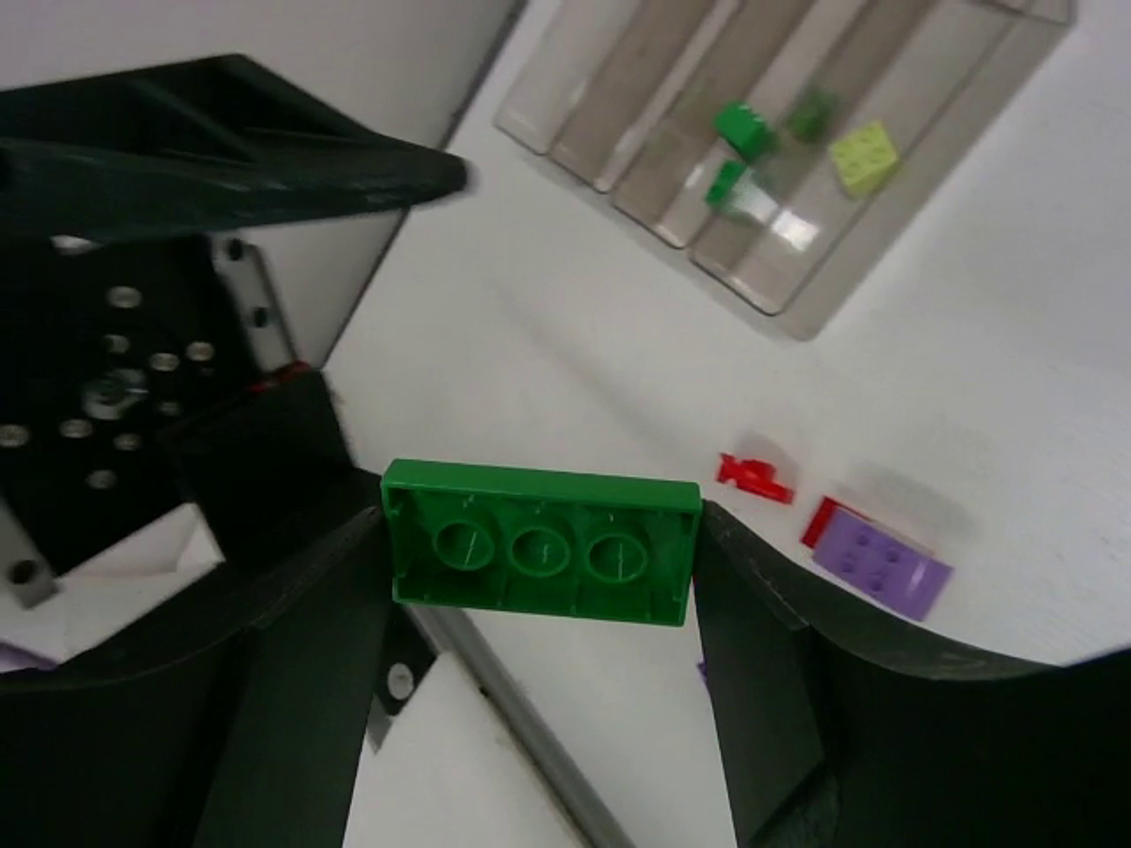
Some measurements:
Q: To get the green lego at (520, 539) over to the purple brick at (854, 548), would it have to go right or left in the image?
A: right
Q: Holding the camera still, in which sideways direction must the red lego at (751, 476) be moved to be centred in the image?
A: left
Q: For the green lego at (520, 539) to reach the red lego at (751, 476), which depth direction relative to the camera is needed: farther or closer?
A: farther
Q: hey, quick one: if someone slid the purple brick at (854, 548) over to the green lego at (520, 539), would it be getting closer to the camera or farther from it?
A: closer
